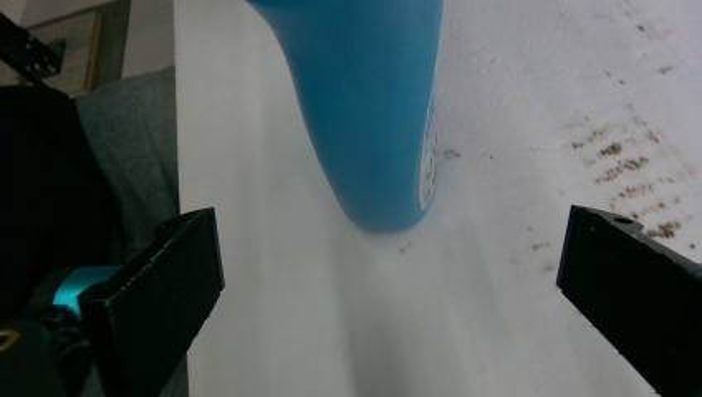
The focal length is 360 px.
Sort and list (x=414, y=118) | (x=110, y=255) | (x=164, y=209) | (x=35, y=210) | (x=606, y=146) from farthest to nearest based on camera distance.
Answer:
(x=164, y=209)
(x=110, y=255)
(x=35, y=210)
(x=606, y=146)
(x=414, y=118)

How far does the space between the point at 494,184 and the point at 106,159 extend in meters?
0.31

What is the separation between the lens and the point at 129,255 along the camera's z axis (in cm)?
27.9

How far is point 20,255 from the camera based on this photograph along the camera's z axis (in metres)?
0.22

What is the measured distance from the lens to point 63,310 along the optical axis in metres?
0.06

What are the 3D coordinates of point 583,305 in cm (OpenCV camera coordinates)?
(5.9, 2.7, 9.1)

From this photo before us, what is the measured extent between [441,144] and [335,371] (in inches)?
5.11

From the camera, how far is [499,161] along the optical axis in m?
0.19

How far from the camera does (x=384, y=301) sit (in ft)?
0.57

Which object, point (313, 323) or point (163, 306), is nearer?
point (163, 306)

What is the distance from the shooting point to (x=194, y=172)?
0.23 m

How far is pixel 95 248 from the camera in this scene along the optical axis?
0.846 feet

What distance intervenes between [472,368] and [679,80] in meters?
0.19

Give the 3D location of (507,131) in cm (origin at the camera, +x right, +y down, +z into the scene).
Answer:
(8.6, -3.7, 19.8)

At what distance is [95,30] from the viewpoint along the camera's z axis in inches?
51.78

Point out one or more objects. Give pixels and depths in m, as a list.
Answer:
- bottle (373, 108): 0.104 m

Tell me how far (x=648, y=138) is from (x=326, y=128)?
0.17m

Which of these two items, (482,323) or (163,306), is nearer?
(163,306)
